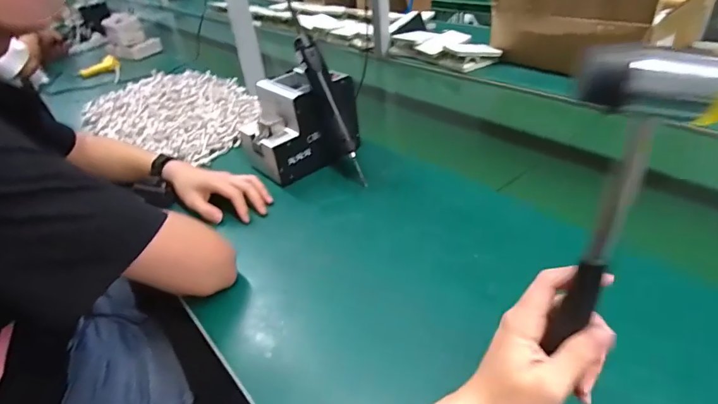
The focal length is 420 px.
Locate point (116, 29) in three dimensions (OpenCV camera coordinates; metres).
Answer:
(-0.953, -0.677, 1.652)

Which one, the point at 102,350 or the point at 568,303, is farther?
the point at 102,350

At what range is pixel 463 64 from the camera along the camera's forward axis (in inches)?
44.09

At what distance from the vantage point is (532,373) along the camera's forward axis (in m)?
0.281

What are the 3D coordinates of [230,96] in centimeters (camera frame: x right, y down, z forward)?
(-33.3, -27.2, 108.7)

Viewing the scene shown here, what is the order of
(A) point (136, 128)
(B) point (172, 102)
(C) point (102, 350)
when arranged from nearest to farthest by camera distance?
(C) point (102, 350), (A) point (136, 128), (B) point (172, 102)

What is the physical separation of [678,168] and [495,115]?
419 millimetres

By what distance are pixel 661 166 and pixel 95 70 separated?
1.683 m

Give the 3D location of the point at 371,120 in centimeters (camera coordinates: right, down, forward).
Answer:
(4.2, -27.5, 142.3)

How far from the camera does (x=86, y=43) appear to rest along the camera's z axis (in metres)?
1.922

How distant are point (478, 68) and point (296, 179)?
2.150 ft

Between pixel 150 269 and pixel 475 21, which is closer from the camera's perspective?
pixel 150 269

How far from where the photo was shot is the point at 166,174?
0.712 m

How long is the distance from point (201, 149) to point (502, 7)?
0.833m

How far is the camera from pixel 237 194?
0.664 m

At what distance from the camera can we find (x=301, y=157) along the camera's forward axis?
73.3cm

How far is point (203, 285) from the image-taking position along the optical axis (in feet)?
1.696

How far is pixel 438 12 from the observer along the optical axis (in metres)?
1.642

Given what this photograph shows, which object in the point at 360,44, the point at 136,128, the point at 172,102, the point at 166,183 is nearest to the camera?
the point at 166,183

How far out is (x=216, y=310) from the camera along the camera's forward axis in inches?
21.55

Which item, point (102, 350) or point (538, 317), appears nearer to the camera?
point (538, 317)

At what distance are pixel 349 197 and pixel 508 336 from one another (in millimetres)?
422

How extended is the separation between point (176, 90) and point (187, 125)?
0.811ft
